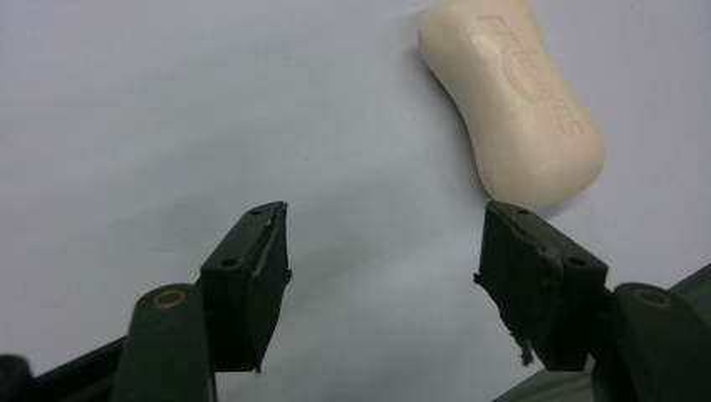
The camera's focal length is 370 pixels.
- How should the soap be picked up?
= Grip it gently across its narrow middle, since it may be slippery.
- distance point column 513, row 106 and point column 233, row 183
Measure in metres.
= 0.108
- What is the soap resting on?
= A plain white surface.
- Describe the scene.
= A cream-colored bar of soap with embossed lettering and a narrowed middle lies on a plain pale surface. Two dark gripper fingers with worn, ragged inner pads reach in from the bottom, spread apart with nothing between them. A grey-green area shows at the lower right corner.
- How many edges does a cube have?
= Twelve edges.
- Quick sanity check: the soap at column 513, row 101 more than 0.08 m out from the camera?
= yep
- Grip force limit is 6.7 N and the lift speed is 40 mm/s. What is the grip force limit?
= 6.7 N
